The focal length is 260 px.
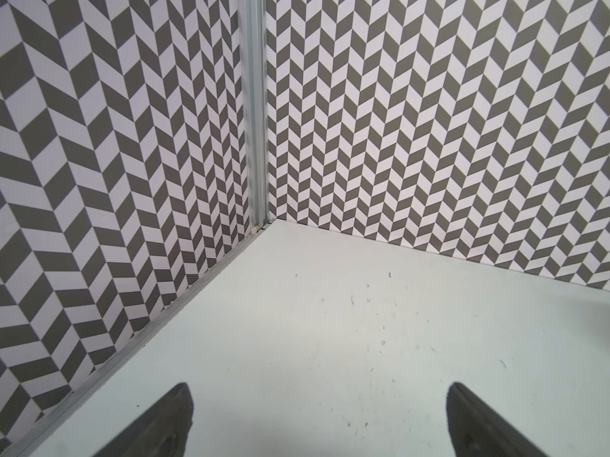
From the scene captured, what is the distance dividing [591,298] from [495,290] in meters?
0.16

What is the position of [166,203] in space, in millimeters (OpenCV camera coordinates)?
(-178, -27, 342)

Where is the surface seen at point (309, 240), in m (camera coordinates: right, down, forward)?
(0.012, 0.022, 0.462)

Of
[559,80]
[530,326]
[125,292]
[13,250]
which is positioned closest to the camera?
[13,250]

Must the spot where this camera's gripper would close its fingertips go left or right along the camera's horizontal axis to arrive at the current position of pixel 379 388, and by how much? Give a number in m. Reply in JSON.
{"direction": "right", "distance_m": 0.070}

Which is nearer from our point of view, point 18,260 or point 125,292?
point 18,260

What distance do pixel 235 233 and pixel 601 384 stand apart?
547 mm

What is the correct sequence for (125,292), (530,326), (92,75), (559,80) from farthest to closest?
(559,80)
(530,326)
(125,292)
(92,75)

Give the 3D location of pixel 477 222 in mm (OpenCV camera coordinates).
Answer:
(306, -10, 445)

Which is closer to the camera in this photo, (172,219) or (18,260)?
(18,260)

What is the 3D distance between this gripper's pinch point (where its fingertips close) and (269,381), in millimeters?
171

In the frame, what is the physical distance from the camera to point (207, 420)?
20.4 centimetres

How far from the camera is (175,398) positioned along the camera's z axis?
7.7 centimetres

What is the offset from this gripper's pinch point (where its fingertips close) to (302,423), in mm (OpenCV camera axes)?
(-5, 97, 116)

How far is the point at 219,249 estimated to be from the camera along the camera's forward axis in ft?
1.54

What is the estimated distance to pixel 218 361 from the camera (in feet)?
0.82

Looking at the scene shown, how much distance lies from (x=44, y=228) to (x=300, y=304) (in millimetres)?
256

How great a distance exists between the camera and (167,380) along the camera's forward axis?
22.9 cm

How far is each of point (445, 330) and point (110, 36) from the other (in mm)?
456

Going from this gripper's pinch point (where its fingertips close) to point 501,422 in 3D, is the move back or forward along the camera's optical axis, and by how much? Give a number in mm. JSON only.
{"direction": "back", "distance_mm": 22}

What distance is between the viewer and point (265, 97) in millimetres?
480

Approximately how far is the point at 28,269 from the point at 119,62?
193 mm

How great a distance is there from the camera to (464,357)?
0.896 ft

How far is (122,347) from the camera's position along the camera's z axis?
0.30 meters

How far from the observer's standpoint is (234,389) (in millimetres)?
228

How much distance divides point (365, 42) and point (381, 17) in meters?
0.03

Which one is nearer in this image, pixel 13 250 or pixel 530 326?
pixel 13 250
